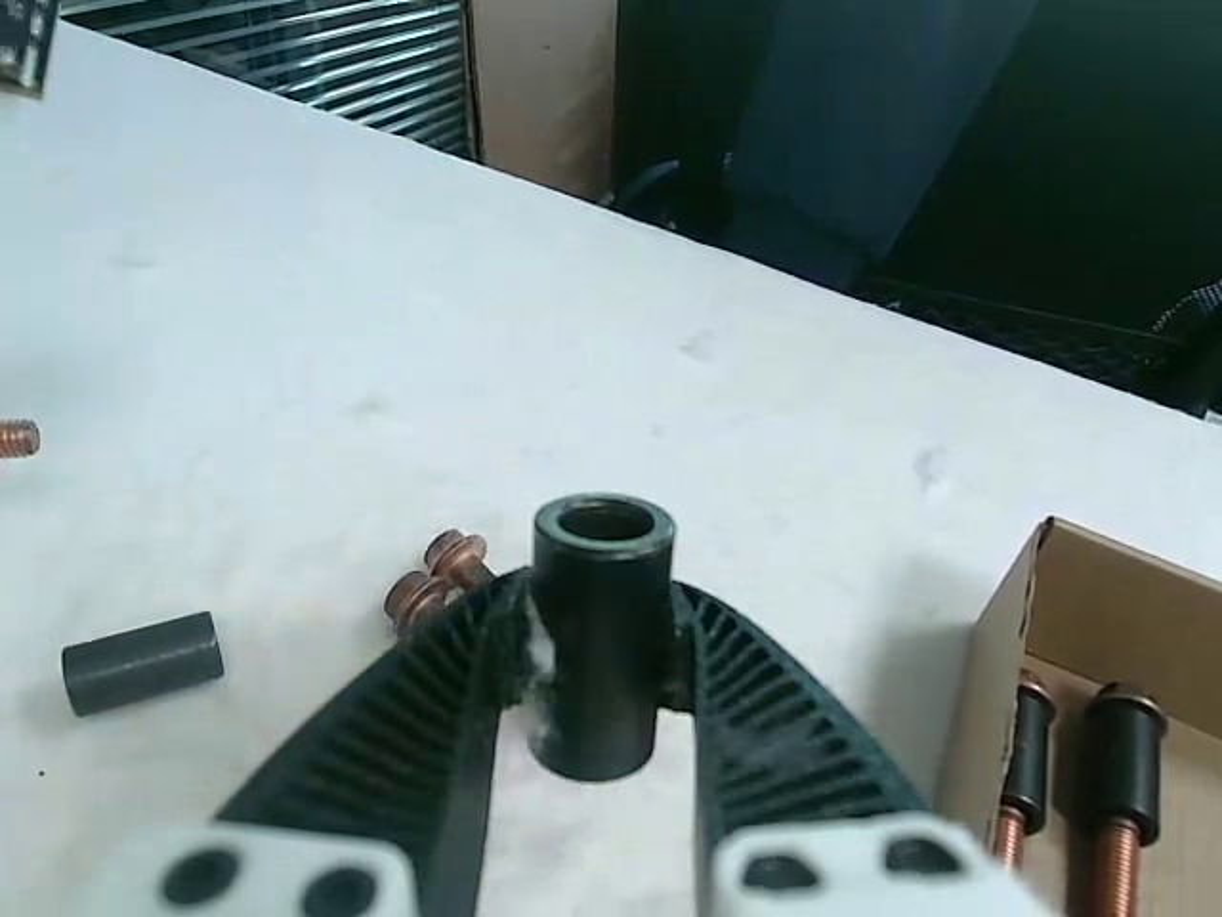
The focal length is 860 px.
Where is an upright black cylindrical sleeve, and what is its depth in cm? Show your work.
Pixel: (602, 554)
Opposite edges: (594, 782), (606, 494)
Span in pixels = √((606 − 594)² + (782 − 494)²) = 288 px
True span ≈ 4.3 cm
Distance = focal length × true span ÷ span in pixels = 860 × 4.3 ÷ 288 = 12.8 cm
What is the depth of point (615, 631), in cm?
12.1
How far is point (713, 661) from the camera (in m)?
0.112
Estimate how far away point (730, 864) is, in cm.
7.4
